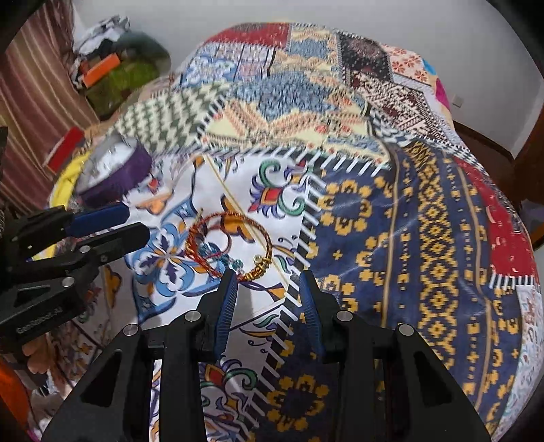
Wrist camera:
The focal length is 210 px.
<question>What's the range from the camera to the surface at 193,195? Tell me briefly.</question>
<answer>That's 16.8 centimetres.</answer>
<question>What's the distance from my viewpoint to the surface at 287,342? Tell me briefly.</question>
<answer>Close to 11.8 centimetres.</answer>
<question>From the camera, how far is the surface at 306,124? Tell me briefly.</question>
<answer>It's 18.1 centimetres away.</answer>
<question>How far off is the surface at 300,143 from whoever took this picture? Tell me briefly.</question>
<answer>Its depth is about 15.8 centimetres.</answer>
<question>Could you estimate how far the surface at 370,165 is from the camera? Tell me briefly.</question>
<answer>14.4 centimetres, roughly.</answer>
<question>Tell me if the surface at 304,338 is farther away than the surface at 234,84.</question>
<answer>no</answer>
